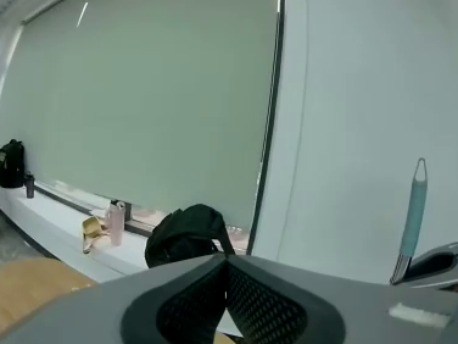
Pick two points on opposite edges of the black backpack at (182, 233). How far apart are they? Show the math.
Physical size ≈ 34.6 cm
Opposite edges: (148, 239), (225, 227)
Size in pixels = √((225 − 148)² + (239 − 227)²) = 78 px
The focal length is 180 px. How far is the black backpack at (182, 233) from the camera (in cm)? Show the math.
Distance from the camera = focal length × physical size / size in pixels = 180 × 34.6 / 78 = 79.8 cm
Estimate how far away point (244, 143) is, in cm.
94.4
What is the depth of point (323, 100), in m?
0.65
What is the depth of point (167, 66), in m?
1.00
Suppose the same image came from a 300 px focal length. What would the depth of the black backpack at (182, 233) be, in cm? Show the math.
Distance from the camera = focal length × physical size / size in pixels = 300 × 34.6 / 78 = 133.1 cm
